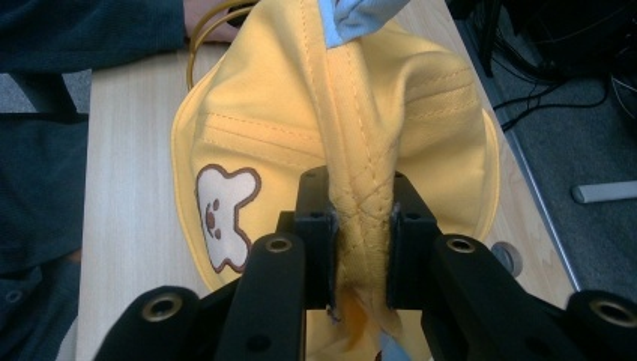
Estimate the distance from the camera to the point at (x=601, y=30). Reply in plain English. The depth of the point at (x=601, y=30) is 115.0 centimetres.
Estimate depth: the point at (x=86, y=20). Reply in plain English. By my estimate, the point at (x=86, y=20) is 39.1 centimetres from the camera.
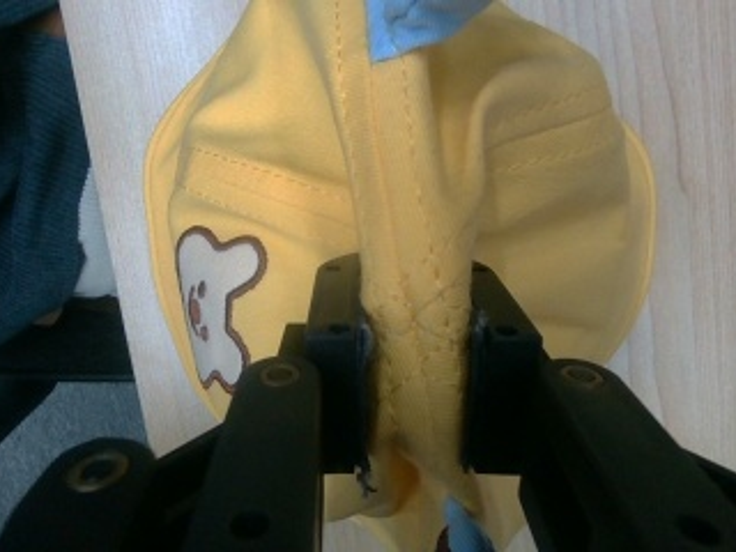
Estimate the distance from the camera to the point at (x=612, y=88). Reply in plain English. The depth of the point at (x=612, y=88) is 21.8 centimetres.
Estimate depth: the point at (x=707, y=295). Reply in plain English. By my estimate, the point at (x=707, y=295) is 23.1 centimetres from the camera.
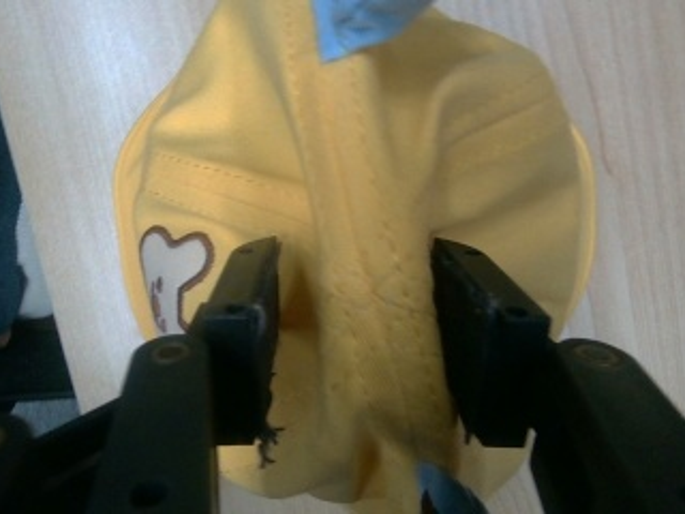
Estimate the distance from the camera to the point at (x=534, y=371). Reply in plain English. The depth of the point at (x=534, y=371) is 7.7 centimetres.
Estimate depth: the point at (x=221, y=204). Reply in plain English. By my estimate, the point at (x=221, y=204) is 12.0 centimetres from the camera.
